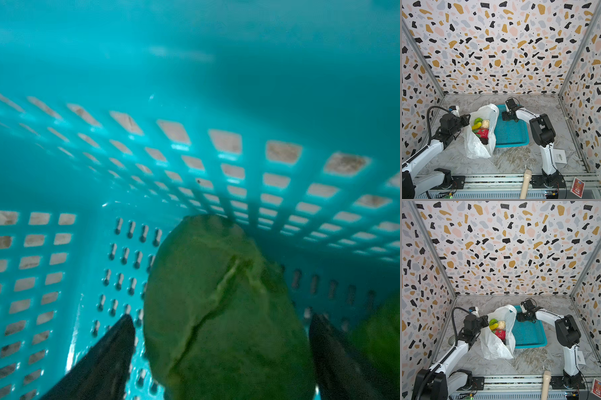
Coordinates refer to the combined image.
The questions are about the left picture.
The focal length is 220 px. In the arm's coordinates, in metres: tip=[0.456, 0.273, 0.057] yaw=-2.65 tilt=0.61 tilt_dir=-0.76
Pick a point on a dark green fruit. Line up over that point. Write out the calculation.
Dark green fruit: pixel (226, 304)
Going straight down, the gripper lands at: (220, 325)
Error right in the picture ≈ 0.006 m
Error up in the picture ≈ 0.013 m
Picture right, in the arm's axes = (cos(yaw), sin(yaw)) = (cos(-2.65), sin(-2.65)) = (-0.882, -0.472)
Picture up, in the arm's axes = (-sin(yaw), cos(yaw)) = (0.472, -0.882)
Move = error right * picture right + error up * picture up = 0.006 * (-0.882, -0.472) + 0.013 * (0.472, -0.882) = (0.001, -0.014) m
Target = tip + move = (0.456, 0.273) + (0.001, -0.014) = (0.457, 0.259) m
Length of the move = sqrt(0.001^2 + (-0.014)^2) = 0.014 m
Already lined up (within 0.02 m)? 0.014 < 0.02, so yes
